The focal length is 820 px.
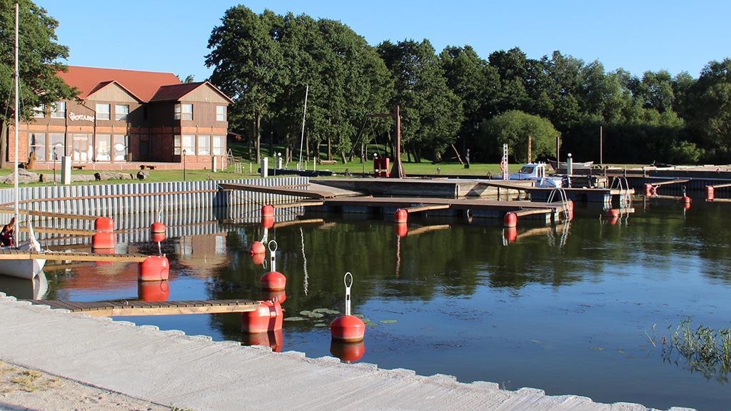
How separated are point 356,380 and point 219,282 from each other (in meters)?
14.7

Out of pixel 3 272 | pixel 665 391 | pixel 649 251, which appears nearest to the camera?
pixel 665 391

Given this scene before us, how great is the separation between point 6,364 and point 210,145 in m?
62.2

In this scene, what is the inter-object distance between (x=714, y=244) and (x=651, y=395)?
23639mm

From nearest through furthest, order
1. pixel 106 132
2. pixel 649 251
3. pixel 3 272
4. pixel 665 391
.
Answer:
1. pixel 665 391
2. pixel 3 272
3. pixel 649 251
4. pixel 106 132

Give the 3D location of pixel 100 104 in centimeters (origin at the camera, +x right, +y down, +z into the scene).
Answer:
(-2198, -837, 6837)

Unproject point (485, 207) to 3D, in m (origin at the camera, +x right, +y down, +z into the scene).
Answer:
(6.55, 0.14, 44.87)

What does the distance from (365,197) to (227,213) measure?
27.2ft

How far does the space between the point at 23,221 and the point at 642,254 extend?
91.1ft

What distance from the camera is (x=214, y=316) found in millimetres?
18822

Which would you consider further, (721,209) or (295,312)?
(721,209)

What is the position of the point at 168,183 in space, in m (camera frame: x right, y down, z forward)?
(-11.29, -1.25, 47.38)

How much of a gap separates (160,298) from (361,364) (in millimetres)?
11825

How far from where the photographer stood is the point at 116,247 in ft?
106

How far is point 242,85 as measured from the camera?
7520 cm

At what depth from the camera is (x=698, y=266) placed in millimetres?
28090

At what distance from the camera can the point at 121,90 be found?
69969 millimetres

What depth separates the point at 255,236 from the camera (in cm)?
3709

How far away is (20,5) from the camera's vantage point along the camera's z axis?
5294cm

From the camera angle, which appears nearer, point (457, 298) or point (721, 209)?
point (457, 298)

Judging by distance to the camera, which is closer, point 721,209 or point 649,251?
point 649,251

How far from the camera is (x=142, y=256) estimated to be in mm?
23940

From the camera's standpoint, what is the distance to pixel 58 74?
6680 centimetres
